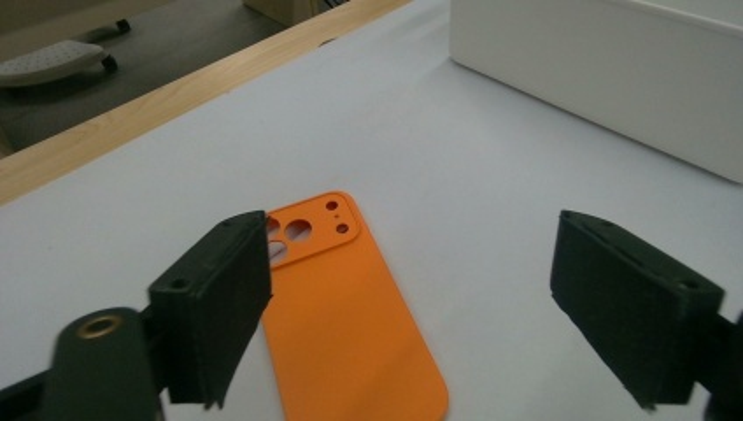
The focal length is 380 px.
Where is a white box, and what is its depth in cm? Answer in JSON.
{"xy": [633, 64], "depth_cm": 25.4}
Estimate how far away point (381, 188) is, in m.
0.273
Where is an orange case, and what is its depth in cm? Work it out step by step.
Pixel: (354, 365)
Edges: (267, 333), (402, 301)
Span in the image = √((402 − 267)² + (333 − 301)²) = 139 px
Real span ≈ 7.3 cm
Depth = focal length × real span ÷ span in the image = 380 × 7.3 ÷ 139 = 20.0 cm
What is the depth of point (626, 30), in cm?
24.5
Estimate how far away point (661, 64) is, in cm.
24.1
